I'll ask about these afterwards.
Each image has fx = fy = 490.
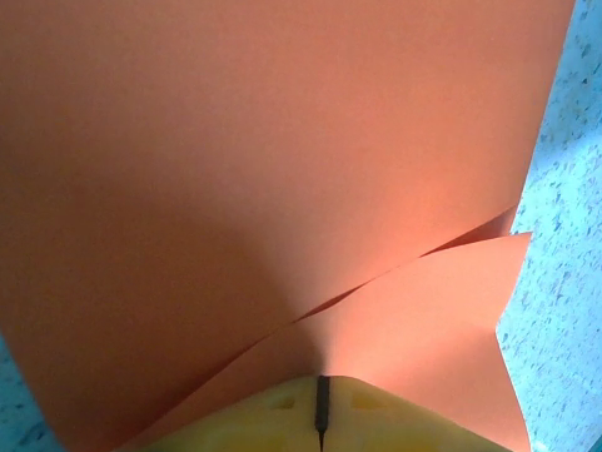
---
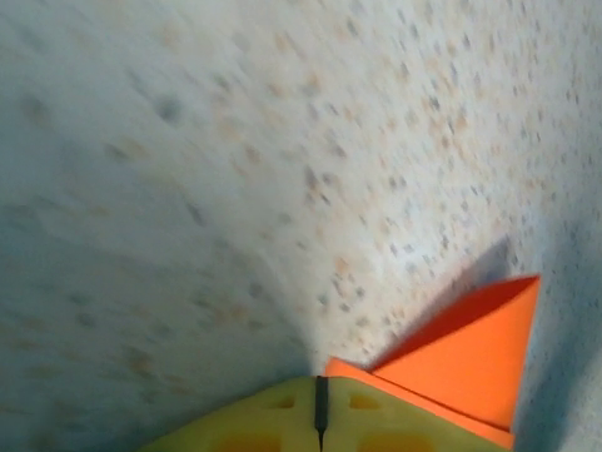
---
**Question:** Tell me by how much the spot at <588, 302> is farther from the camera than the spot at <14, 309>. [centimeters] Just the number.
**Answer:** 16.2

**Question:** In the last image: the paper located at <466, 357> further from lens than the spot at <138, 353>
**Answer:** Yes.

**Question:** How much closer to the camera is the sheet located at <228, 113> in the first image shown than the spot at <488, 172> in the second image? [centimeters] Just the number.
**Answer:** 6.4

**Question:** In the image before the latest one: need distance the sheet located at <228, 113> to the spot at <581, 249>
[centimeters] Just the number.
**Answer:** 14.3

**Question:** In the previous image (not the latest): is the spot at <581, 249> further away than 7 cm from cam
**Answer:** Yes.

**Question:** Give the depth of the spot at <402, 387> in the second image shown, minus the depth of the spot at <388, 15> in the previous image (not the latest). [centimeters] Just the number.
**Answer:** 4.3

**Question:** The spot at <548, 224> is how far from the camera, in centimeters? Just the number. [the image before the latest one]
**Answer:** 13.4

